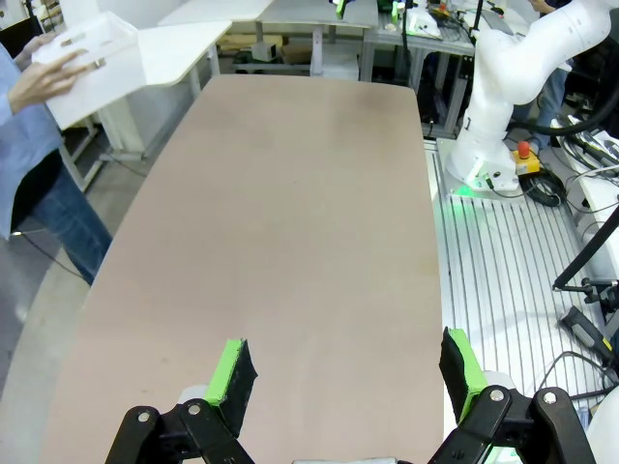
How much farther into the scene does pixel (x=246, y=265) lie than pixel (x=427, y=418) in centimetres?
15.1 centimetres
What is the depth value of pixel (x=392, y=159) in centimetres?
74.0 centimetres
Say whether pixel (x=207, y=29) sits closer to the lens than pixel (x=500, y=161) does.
no
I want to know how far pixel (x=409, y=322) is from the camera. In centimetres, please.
51.4 centimetres
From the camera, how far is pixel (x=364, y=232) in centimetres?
61.7 centimetres
